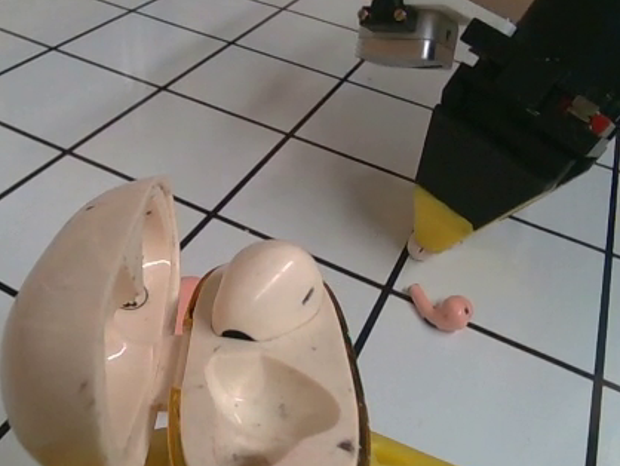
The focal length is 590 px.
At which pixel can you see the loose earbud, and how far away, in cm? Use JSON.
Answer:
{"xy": [448, 312], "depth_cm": 27.6}

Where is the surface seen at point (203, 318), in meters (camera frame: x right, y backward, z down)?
(-0.015, -0.079, 0.012)

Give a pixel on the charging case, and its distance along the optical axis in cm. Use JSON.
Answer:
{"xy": [269, 411], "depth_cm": 7.0}

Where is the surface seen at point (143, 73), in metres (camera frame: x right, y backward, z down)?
(-0.122, -0.421, -0.117)

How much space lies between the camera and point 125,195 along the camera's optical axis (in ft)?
0.239

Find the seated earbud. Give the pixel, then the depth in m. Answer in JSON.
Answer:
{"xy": [261, 290], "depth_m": 0.078}

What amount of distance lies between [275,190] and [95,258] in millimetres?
281

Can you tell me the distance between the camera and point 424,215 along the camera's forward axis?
0.931ft

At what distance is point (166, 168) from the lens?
1.108ft

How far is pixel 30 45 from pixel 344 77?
242 millimetres

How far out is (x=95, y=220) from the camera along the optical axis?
0.067m

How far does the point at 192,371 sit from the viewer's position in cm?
7.0

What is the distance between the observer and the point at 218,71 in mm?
442

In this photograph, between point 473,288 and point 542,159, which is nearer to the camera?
point 542,159

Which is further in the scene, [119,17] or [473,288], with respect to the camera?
[119,17]

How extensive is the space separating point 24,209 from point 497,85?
0.231 m

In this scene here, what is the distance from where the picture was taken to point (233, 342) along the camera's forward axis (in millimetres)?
76

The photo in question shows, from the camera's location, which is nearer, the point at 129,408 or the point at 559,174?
the point at 129,408

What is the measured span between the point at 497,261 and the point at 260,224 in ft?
0.421

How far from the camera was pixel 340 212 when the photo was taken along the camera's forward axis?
0.335 m
